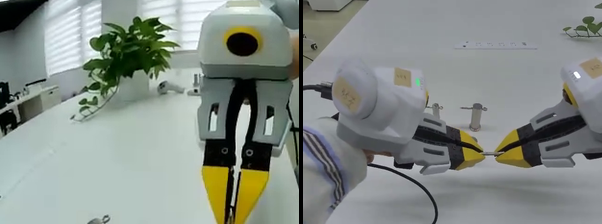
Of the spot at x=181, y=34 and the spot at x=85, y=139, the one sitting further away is the spot at x=181, y=34.
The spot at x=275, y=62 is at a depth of 12.9 cm.
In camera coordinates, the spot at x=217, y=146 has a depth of 14.4 cm.
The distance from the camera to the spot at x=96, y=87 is 79.5 cm.
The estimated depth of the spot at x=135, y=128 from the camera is 57.0 cm.
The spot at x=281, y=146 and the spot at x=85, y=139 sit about 52.0 cm from each other.
